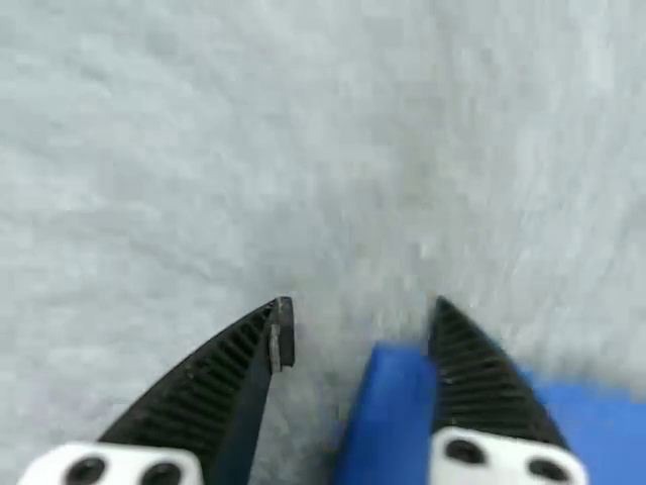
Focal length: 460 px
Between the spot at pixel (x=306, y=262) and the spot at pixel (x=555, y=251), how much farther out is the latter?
3.5 centimetres
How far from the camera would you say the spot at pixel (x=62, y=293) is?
12.4 centimetres
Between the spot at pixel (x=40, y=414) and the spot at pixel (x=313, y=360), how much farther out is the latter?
2.6 centimetres
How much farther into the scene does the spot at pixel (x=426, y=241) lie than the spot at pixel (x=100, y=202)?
3.1 centimetres
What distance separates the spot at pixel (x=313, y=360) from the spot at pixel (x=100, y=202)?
8.1 centimetres
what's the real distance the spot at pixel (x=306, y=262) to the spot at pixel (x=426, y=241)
4.5 centimetres
